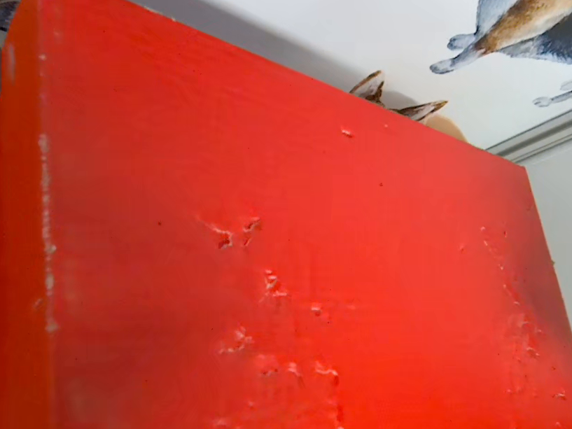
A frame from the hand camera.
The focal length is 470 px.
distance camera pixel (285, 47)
Depth: 51.0 cm.
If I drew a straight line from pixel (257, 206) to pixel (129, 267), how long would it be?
Straight line: 5.6 cm.
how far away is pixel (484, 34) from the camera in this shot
It's 55.7 cm away.
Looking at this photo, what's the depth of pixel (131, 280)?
Depth: 12.1 cm.
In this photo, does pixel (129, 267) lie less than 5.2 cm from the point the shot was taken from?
no
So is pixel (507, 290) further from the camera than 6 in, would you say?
yes
